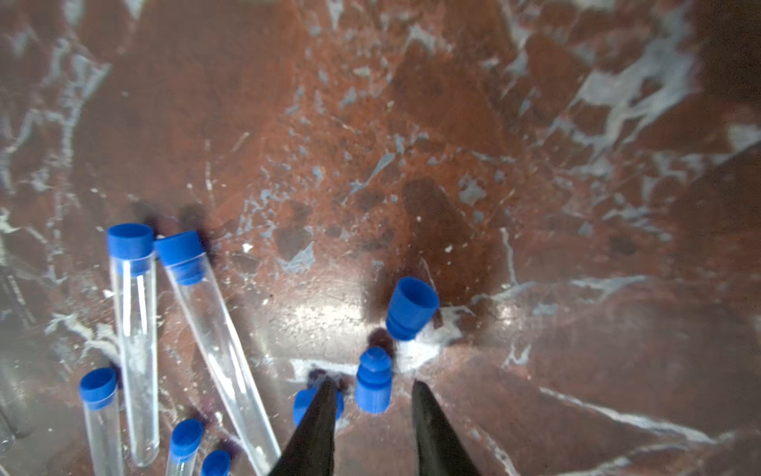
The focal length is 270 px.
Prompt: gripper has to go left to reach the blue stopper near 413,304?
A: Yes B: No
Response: B

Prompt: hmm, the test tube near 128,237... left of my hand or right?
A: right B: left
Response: B

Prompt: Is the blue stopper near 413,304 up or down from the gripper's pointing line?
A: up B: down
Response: A

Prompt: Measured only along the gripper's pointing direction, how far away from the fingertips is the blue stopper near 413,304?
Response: 0.9 cm

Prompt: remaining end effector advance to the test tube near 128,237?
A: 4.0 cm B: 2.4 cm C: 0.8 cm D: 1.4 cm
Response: A

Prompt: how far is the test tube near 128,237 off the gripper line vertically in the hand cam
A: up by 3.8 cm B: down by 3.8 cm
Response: A

